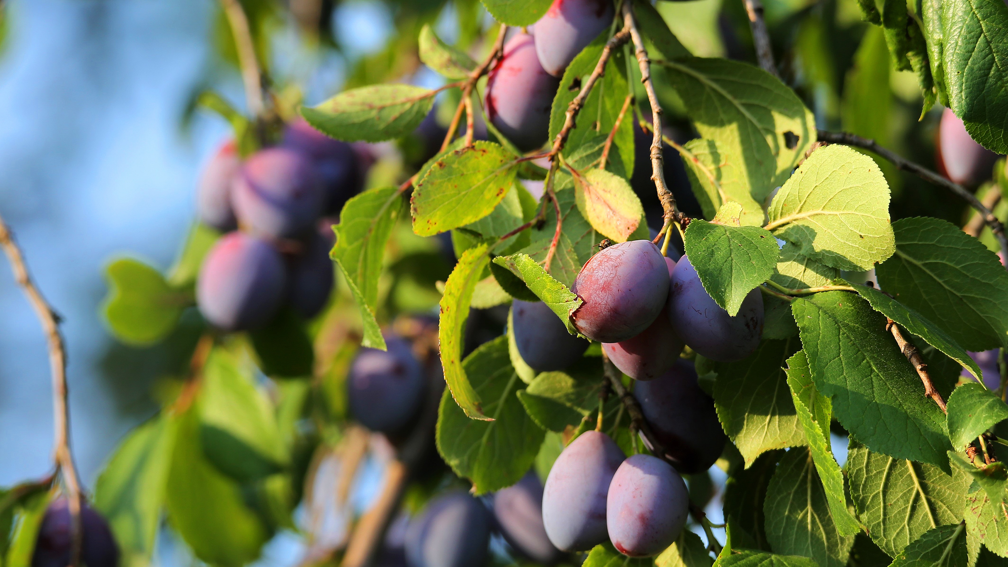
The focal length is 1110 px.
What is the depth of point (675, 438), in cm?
47.0
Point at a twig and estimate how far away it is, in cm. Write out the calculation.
Position in the image: (916, 363)
Edge pixels: (887, 317), (946, 413)
Size in pixels = sqrt((946 - 887)**2 + (413 - 317)**2) = 113 px
True size ~ 4.2 cm
Distance from the camera = focal length * true size / size in pixels = 1110 * 4.2 / 113 = 41.3 cm
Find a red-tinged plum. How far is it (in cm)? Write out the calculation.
Position in the image: (648, 347)
Edge pixels: (629, 375), (674, 260)
Size in pixels = sqrt((674 - 629)**2 + (375 - 260)**2) = 123 px
True size ~ 4.7 cm
Distance from the camera = focal length * true size / size in pixels = 1110 * 4.7 / 123 = 42.4 cm
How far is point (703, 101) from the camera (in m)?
0.530
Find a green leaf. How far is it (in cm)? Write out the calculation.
Position in the image: (819, 441)
Edge pixels: (795, 354), (848, 534)
Size in pixels = sqrt((848 - 795)**2 + (534 - 354)**2) = 188 px
True size ~ 6.7 cm
Distance from the camera = focal length * true size / size in pixels = 1110 * 6.7 / 188 = 39.6 cm
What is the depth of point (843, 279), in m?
0.410
